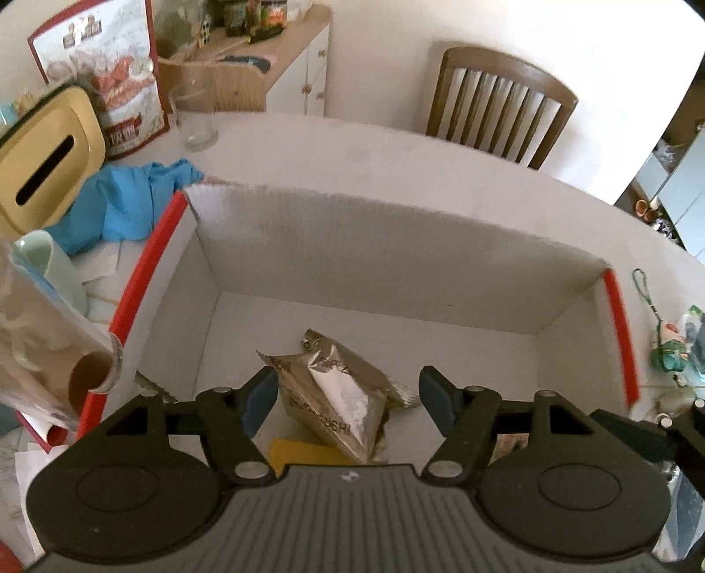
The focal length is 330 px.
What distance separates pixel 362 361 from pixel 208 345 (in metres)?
0.115

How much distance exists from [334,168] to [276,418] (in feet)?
0.843

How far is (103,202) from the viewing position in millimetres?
241

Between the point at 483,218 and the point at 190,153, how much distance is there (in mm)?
345

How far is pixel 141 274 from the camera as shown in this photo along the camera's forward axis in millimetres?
134

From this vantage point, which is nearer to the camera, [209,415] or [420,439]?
[209,415]

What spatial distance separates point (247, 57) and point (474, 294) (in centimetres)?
53.4

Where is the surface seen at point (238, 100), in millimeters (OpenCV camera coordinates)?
(-156, -273, 389)

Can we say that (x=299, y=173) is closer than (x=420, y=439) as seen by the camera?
No

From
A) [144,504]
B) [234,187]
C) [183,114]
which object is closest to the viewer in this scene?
[144,504]

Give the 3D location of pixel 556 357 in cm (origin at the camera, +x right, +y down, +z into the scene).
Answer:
(15.8, 4.9, 21.4)

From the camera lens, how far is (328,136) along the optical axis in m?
0.369

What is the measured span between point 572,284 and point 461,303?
8.2 cm

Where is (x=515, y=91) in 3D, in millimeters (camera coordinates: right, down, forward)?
(495, -602, 756)

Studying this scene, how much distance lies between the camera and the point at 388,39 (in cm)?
73.8

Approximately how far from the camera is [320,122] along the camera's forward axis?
0.385 metres

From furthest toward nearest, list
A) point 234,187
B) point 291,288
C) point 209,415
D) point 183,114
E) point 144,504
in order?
point 183,114 → point 291,288 → point 234,187 → point 209,415 → point 144,504

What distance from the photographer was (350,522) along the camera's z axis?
0.150 ft

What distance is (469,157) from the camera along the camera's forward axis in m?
0.379

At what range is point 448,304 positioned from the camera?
22.9 centimetres

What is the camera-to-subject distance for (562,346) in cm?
20.9

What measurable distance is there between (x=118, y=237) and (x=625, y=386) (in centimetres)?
41.0

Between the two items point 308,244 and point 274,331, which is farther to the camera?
point 274,331
